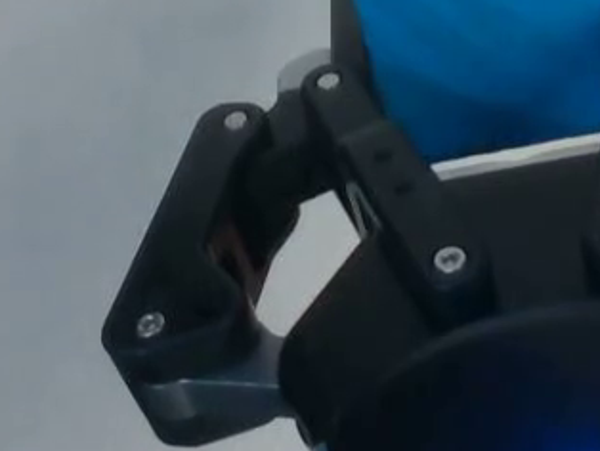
what is distance between the spot at (314, 46) and the spot at (106, 281)
1: 7.8 inches
2: 4.0 inches
3: 11.0 inches
4: 5.6 inches
4
How far do you reckon the spot at (94, 272) is from the spot at (71, 41)?
1: 6.8 inches
2: 4.2 inches
2
Length of the straight line joining the spot at (98, 159) and the spot at (195, 50)?
1: 2.5 inches
2: 5.3 inches
3: 11.5 inches
4: 24.8 inches
1
